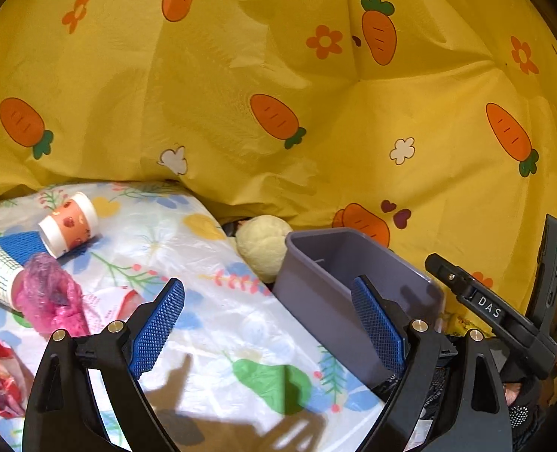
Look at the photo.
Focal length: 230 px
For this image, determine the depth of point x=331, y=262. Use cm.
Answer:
approximately 43.9 centimeters
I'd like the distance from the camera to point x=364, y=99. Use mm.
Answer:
approximately 482 millimeters
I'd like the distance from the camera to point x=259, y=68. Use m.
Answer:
approximately 0.396 meters
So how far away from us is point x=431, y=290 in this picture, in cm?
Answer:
approximately 33.4 centimeters
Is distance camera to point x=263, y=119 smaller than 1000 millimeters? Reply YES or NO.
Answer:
YES
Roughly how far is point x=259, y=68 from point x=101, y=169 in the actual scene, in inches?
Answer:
approximately 14.8 inches
